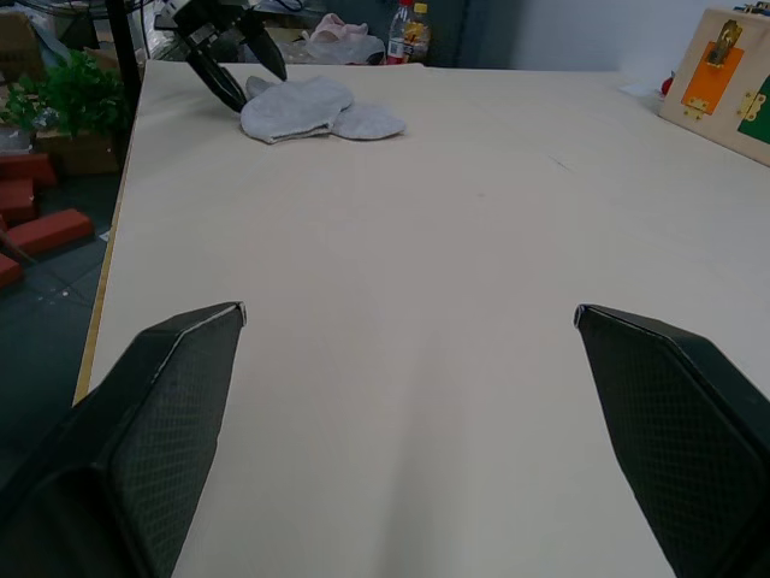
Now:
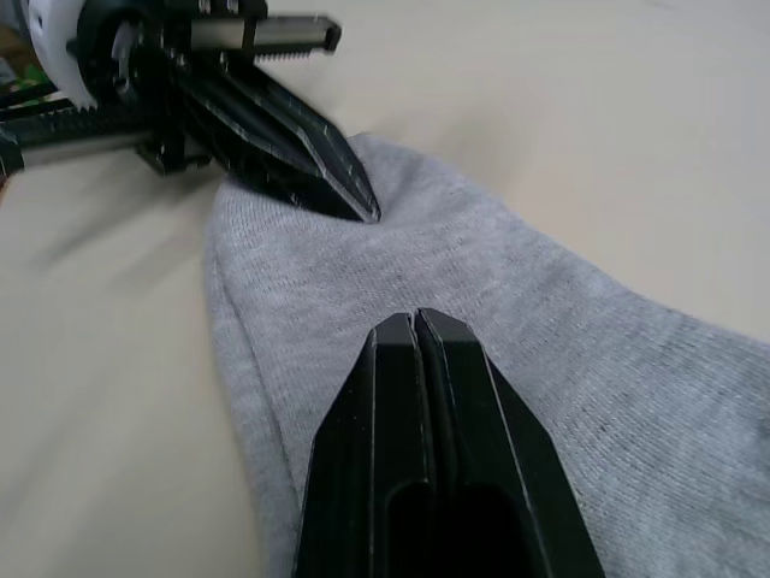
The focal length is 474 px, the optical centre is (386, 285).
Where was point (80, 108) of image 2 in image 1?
moved
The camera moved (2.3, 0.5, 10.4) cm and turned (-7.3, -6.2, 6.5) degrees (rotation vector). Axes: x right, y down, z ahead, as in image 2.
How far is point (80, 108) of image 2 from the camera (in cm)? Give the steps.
Match in image 1: it moved, so can't triangulate
Depth: about 13.8 cm
